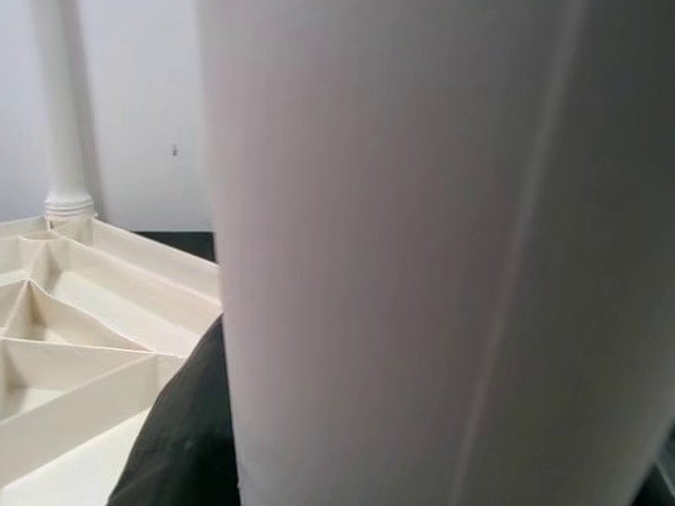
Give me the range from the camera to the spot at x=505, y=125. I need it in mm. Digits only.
44
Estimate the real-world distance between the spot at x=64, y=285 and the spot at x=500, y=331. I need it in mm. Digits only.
468
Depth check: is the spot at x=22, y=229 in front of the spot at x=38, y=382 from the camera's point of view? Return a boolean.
false
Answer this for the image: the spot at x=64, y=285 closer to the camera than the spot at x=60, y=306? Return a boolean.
false
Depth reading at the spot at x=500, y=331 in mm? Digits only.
52
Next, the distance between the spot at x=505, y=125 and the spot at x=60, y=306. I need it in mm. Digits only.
384
